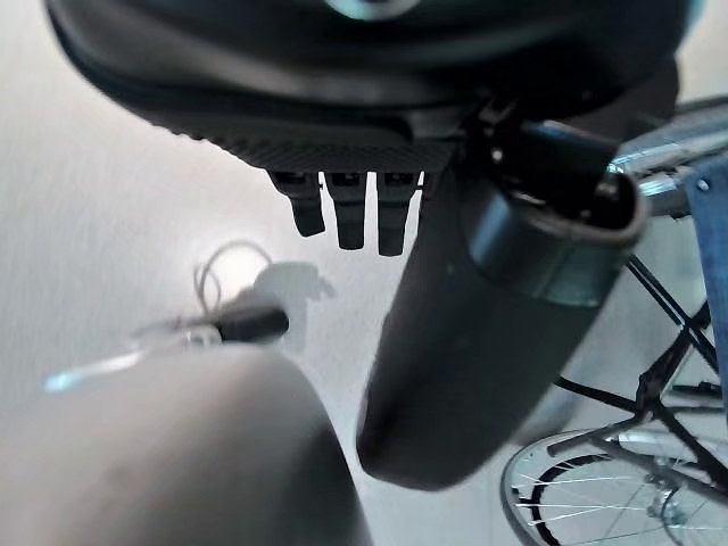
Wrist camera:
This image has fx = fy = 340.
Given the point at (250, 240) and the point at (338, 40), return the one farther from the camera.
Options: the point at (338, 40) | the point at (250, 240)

the point at (250, 240)

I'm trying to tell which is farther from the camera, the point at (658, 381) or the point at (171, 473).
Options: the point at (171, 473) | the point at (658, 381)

the point at (658, 381)

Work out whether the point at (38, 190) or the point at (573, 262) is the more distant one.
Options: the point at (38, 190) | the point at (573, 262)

the point at (38, 190)

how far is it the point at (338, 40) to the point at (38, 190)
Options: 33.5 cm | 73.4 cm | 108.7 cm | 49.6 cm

73.4 cm

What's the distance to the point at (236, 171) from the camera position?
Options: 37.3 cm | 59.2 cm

59.2 cm

